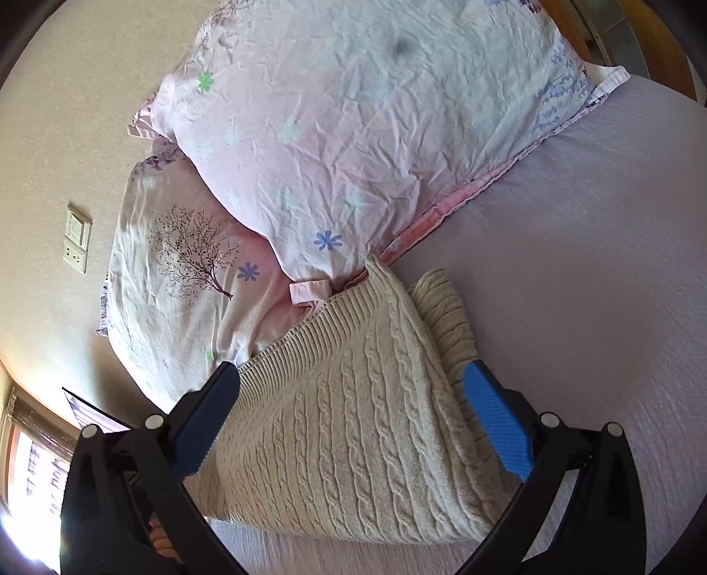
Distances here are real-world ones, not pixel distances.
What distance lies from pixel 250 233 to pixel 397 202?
194 mm

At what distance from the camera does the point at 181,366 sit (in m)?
0.359

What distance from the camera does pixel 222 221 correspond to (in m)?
0.307

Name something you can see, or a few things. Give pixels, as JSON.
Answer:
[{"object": "bed", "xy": [597, 266]}, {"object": "cream cable-knit sweater", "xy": [354, 420]}, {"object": "wall", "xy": [66, 133]}]

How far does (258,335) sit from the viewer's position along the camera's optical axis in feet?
1.052

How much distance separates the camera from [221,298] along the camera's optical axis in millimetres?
317

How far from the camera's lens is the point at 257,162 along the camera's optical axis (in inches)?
8.14

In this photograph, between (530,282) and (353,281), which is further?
(353,281)

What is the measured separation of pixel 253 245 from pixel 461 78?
28.8 cm

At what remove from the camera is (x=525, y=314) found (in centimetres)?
15.2

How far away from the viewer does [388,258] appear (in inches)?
11.15

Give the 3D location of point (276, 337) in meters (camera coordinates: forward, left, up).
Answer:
(0.322, 0.094, -0.057)

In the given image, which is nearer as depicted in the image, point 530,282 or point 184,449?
point 184,449

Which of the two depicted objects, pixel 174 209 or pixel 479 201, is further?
pixel 174 209

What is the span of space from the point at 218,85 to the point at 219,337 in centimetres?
29.9

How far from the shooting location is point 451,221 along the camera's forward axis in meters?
0.246

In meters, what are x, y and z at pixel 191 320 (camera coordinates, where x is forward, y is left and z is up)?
(0.325, 0.222, -0.042)

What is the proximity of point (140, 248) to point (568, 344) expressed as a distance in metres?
0.455
